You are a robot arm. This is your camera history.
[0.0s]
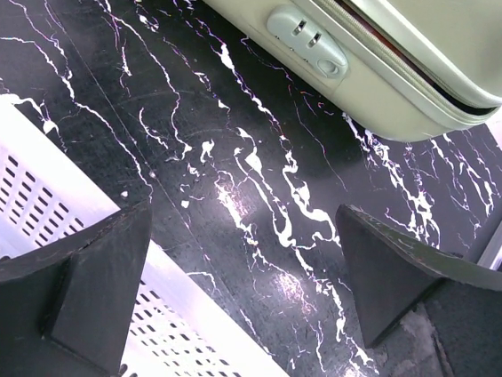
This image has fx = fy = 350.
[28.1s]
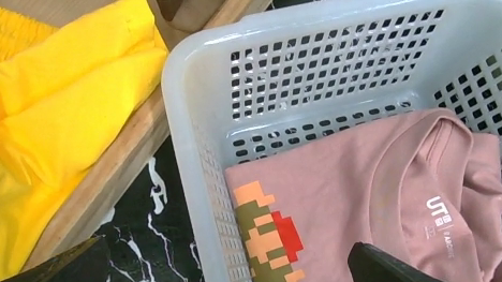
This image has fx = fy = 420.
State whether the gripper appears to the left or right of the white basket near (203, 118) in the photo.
right
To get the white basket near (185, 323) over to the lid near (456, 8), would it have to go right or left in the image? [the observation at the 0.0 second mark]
right
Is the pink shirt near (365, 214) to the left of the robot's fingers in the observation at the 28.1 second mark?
No
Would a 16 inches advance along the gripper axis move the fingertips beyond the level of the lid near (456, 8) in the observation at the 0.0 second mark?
Yes
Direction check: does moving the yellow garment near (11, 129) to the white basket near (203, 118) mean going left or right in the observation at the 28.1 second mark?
right
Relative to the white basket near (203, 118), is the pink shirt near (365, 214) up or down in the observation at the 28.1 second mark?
down
